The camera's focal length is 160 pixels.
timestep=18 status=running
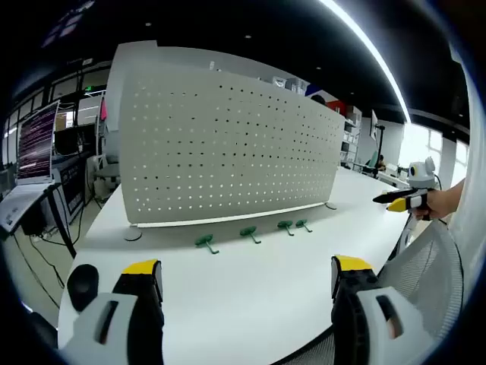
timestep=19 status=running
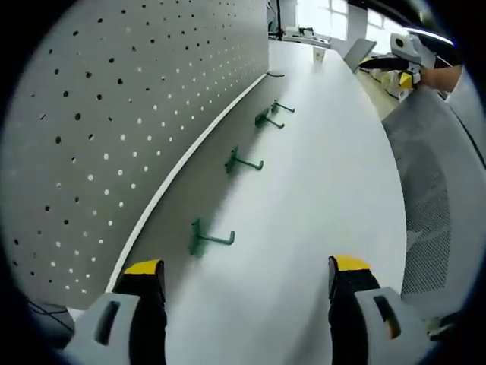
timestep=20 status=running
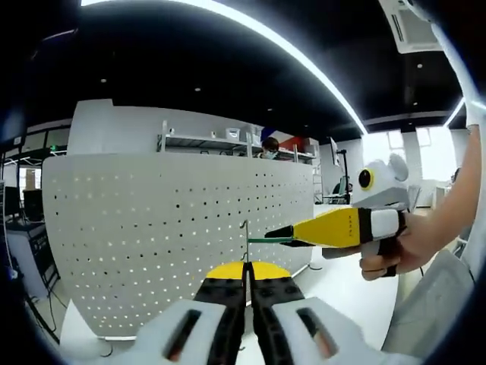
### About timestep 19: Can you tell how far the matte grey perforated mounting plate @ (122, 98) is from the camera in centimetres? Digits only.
10.1

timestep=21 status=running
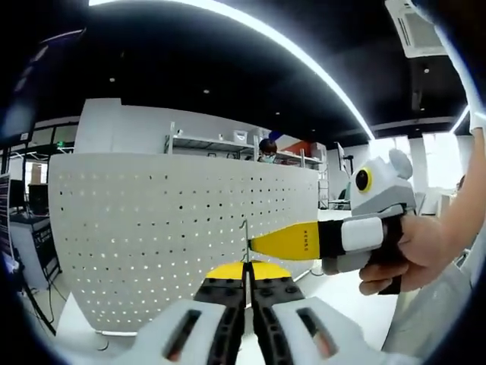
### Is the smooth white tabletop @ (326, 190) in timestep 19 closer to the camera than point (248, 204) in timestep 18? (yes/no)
Yes

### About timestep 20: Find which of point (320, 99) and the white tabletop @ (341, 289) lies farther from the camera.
point (320, 99)

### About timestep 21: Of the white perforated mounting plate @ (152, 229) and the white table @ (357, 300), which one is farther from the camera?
white table

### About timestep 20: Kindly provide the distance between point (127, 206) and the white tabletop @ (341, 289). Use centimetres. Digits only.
55.1

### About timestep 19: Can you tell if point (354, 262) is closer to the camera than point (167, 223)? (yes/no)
Yes

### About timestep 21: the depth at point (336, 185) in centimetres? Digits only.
460.8

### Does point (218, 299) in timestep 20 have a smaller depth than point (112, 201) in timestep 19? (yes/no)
Yes

